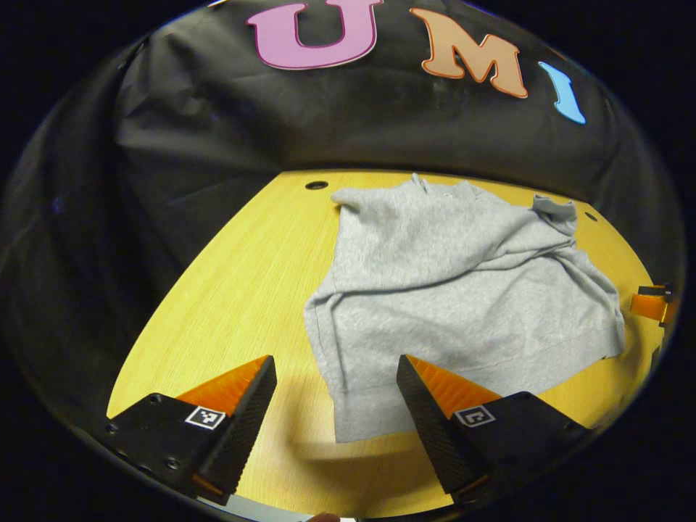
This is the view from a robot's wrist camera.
Which lies at the greater depth: the yellow worktop near (235, 290) or the black cloth wall near (307, 123)? Answer: The black cloth wall
Q: distance between the yellow worktop near (235, 290) and the black cloth wall near (307, 123), in inches? Write numbers in words. Answer: Eighteen inches
distance from camera to the spot at (309, 299), in inches? Write numbers in words. Answer: Nine inches
